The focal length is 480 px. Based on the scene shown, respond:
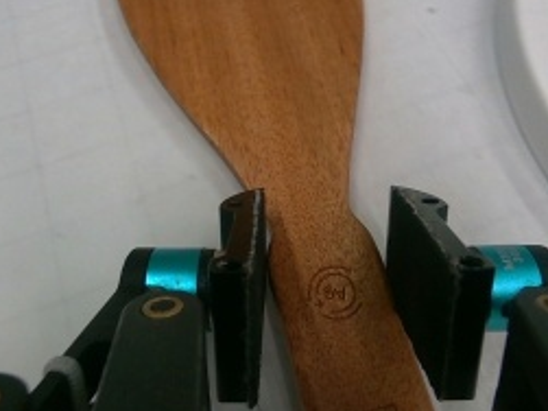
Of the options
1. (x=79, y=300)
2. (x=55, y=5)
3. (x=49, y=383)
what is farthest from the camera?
(x=55, y=5)

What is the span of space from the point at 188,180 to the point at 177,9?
0.051 meters

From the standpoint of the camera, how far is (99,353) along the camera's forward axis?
67 millimetres

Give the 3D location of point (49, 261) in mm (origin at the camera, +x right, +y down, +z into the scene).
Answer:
(-54, 14, 115)

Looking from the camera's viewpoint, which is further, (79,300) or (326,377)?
(79,300)

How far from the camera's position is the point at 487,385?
9.4 cm

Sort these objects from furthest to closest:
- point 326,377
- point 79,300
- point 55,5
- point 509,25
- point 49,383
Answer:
point 55,5, point 509,25, point 79,300, point 326,377, point 49,383

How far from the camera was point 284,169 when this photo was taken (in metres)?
0.104

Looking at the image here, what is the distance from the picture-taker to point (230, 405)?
0.325 feet

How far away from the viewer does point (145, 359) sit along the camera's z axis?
5.6 centimetres

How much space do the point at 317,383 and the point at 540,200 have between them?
0.075 m

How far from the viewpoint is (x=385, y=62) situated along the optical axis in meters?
0.138

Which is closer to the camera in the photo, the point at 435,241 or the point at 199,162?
the point at 435,241

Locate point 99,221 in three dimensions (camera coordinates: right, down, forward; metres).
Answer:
(-0.044, 0.004, 0.119)

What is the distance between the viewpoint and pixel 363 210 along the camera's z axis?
0.110m

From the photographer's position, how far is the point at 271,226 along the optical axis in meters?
0.098

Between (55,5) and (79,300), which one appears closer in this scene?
(79,300)

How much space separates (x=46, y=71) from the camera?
14.2 cm

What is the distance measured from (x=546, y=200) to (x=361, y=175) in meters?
0.046

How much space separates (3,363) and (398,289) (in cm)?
8.7

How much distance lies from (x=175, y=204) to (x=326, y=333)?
0.054 m

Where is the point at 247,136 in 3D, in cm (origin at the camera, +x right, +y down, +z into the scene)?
(-0.6, -1.6, 10.9)
